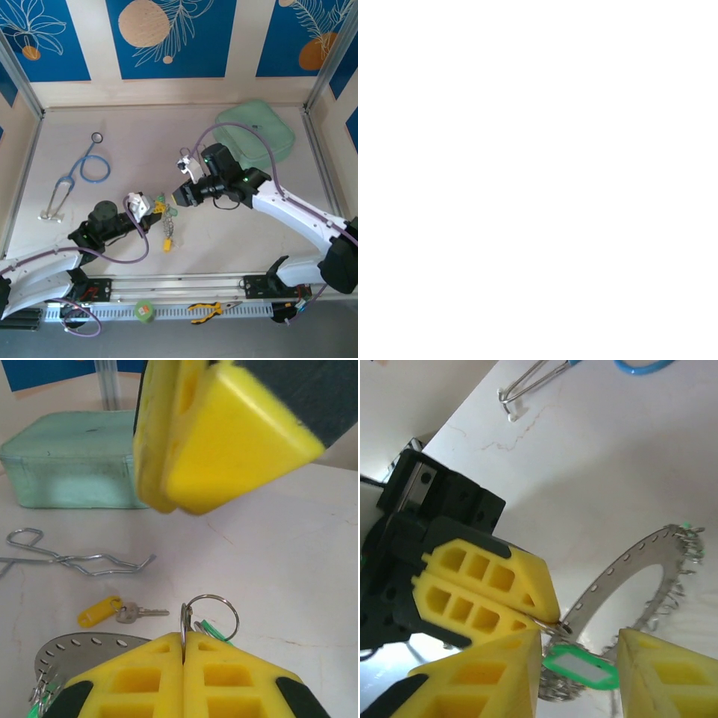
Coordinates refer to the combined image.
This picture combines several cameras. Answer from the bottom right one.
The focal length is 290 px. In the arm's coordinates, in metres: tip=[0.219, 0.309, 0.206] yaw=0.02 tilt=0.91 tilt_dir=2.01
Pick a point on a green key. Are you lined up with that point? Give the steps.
Green key: at (580, 668)
Where the gripper would land if it went straight down: (683, 643)
Gap right in the picture ≈ -0.025 m
Gap up in the picture ≈ -0.011 m
Picture right, in the arm's axes = (cos(yaw), sin(yaw)) = (cos(0.02), sin(0.02)) = (1.000, 0.020)
Picture up, in the arm's axes = (-sin(yaw), cos(yaw)) = (-0.020, 1.000)
Move = gap right · picture right + gap up · picture up = -0.025 · (1.000, 0.020) + (-0.011) · (-0.020, 1.000) = (-0.025, -0.011) m
Target = tip + move = (0.219, 0.309) + (-0.025, -0.011) = (0.194, 0.298) m
Length of the move = √((-0.025)² + (-0.011)²) = 0.027 m
Lined up (within 0.02 m)? 0.027 ≥ 0.02, so no
